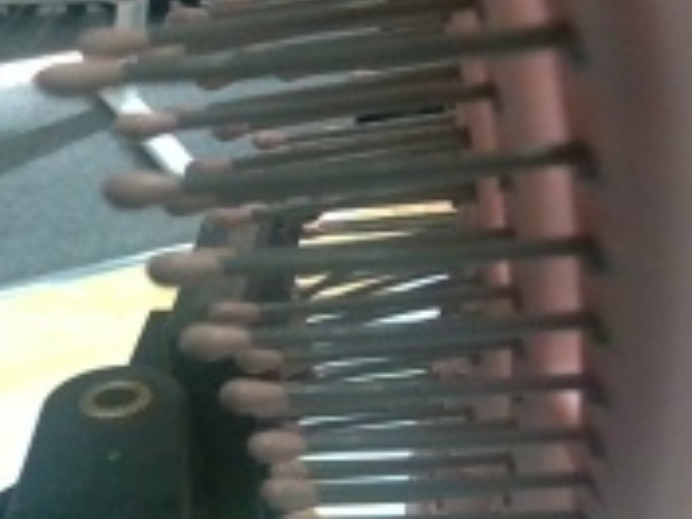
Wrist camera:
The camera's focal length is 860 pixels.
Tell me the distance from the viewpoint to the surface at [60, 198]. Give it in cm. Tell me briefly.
The depth of the surface at [60, 198] is 156.5 cm.

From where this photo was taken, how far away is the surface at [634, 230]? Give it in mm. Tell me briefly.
The surface at [634, 230] has a depth from the camera of 50 mm.

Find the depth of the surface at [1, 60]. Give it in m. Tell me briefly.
The estimated depth of the surface at [1, 60] from the camera is 1.914 m.

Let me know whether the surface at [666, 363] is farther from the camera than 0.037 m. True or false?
true

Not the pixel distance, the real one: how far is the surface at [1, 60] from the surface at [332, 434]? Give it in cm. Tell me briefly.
The distance from the surface at [1, 60] to the surface at [332, 434] is 205.6 cm.

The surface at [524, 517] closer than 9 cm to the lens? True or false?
true

